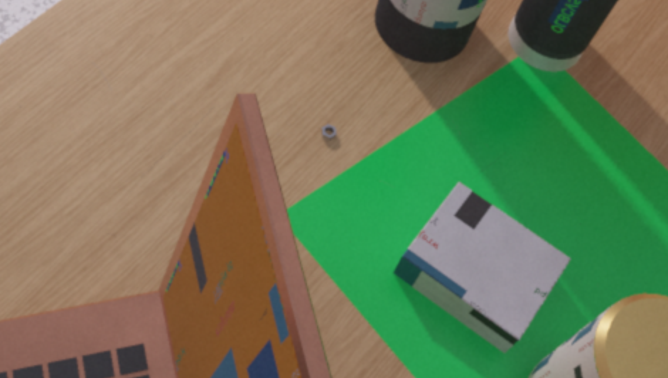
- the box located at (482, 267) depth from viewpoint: 51.0cm
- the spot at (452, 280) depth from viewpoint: 50.3cm
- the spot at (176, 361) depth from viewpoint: 45.8cm
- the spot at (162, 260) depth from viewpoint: 51.2cm
